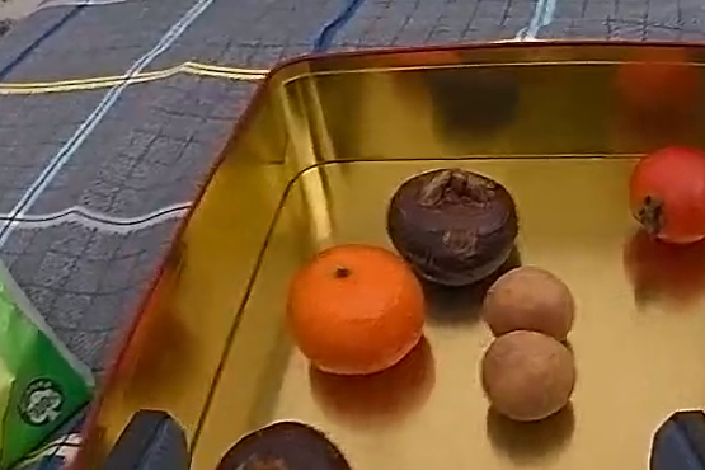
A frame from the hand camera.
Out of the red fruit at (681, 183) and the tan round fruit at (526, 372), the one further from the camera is the red fruit.
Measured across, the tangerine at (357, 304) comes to 0.039 m.
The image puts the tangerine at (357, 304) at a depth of 0.211 m.
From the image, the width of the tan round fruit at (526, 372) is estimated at 0.025 m.
